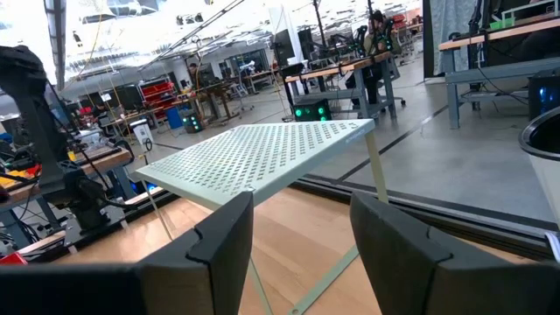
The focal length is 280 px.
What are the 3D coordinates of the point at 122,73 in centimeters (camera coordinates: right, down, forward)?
(-236.8, -126.2, 428.3)

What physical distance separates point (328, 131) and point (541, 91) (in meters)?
2.739

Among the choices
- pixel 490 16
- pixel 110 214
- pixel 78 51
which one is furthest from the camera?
pixel 78 51

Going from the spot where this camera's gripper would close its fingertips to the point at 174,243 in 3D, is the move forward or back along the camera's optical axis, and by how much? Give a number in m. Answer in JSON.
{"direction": "back", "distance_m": 0.044}

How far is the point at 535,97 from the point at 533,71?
0.771 ft

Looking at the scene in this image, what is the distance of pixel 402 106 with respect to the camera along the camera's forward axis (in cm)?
405.0

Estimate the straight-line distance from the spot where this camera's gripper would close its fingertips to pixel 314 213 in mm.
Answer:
386

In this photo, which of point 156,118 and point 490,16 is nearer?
point 490,16

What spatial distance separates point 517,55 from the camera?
2376 millimetres

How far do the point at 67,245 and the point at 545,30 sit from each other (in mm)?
3192

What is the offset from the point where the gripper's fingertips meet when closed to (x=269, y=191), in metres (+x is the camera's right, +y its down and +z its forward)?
(-0.020, 0.014, 0.153)

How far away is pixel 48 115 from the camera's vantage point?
1.946 feet

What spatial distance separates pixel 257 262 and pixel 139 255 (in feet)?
0.821

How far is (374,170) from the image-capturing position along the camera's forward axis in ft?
1.281

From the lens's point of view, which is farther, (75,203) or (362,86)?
(362,86)

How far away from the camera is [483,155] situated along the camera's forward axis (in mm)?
2186

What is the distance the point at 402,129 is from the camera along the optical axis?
10.482ft

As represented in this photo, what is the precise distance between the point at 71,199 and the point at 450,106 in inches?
127.33

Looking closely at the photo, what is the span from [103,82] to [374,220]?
5.025 m

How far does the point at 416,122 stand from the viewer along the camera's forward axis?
10.793 ft

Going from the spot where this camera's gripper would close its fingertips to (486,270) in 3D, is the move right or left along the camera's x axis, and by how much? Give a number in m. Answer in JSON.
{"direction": "right", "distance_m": 0.024}

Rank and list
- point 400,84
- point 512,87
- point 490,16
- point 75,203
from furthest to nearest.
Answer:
1. point 400,84
2. point 512,87
3. point 490,16
4. point 75,203

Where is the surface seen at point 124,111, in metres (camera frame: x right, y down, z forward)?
(-2.442, -0.706, 4.472)

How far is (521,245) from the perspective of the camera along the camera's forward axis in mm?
294

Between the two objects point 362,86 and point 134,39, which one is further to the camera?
point 134,39

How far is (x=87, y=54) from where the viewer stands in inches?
157.37

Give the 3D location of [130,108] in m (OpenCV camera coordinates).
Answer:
(-2.356, -0.751, 4.495)
